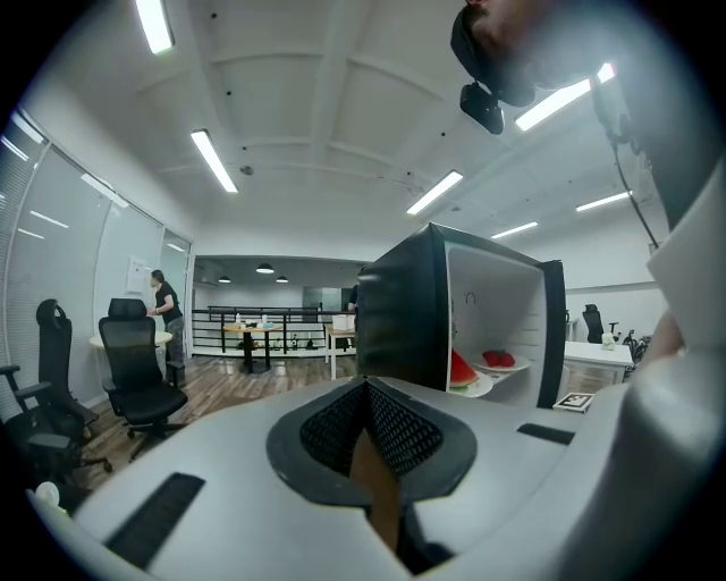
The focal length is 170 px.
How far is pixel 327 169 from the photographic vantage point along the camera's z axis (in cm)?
212.9

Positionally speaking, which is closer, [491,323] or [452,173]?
[491,323]

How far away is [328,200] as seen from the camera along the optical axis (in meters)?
3.616

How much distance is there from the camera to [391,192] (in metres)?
3.566

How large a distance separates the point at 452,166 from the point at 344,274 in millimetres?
4043

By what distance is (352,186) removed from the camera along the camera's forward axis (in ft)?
11.254

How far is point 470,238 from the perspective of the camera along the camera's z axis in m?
0.232

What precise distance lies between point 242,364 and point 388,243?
13.374 ft

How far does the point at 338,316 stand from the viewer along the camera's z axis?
2635 mm

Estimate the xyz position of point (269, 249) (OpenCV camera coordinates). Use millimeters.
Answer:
(-1935, -896, 3245)

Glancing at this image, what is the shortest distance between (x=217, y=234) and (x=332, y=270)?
10.772ft

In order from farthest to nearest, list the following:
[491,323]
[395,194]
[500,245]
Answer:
[395,194], [491,323], [500,245]

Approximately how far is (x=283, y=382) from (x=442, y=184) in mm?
3652

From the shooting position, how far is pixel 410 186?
251.5cm

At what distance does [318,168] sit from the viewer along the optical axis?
2.109 meters

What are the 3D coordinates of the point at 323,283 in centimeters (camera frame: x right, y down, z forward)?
(-122.6, -28.7, 528.9)

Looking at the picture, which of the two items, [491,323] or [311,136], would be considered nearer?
[491,323]
